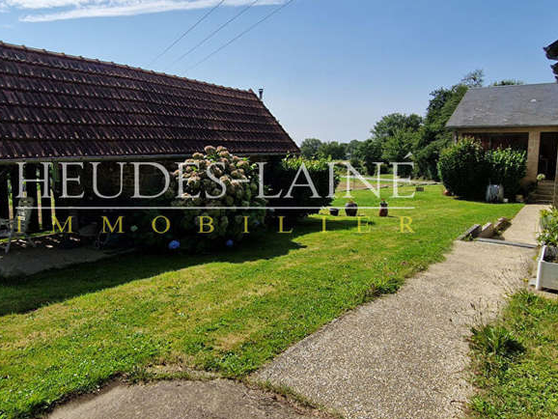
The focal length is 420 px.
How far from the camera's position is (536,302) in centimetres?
654

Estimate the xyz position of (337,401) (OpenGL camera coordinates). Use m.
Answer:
(0.46, -1.66, -3.85)

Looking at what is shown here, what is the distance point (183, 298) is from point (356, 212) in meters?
10.2

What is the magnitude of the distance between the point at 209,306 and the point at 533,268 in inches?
243

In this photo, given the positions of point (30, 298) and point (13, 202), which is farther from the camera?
point (13, 202)

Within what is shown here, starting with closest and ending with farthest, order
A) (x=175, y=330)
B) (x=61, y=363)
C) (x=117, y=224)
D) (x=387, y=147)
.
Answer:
1. (x=61, y=363)
2. (x=175, y=330)
3. (x=117, y=224)
4. (x=387, y=147)

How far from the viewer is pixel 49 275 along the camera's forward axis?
704cm

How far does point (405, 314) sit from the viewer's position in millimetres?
5957

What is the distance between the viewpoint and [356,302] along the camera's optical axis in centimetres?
625

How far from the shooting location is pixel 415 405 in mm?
3888

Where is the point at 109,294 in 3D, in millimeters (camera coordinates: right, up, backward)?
(-2627, -1303, -6143)

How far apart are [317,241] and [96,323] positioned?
20.8 feet

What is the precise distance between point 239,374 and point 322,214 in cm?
1104

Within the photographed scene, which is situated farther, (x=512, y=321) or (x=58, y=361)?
(x=512, y=321)

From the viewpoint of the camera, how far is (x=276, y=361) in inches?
176

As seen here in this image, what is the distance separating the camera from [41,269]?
24.1ft

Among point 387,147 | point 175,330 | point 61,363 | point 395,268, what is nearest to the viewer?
point 61,363

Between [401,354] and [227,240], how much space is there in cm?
540

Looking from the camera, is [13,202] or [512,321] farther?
[13,202]

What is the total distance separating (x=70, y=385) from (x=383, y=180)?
29.1 metres

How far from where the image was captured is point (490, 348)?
4.92 metres

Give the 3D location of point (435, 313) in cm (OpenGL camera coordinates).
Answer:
(201, -137, -607)

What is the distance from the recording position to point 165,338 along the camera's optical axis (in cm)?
479
